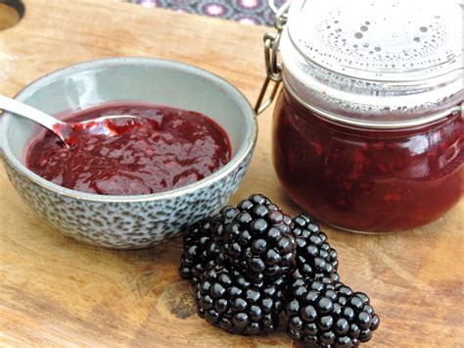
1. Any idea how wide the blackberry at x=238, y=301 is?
2.0cm
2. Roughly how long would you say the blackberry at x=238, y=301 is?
3.1cm
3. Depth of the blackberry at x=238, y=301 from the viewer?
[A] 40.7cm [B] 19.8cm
A
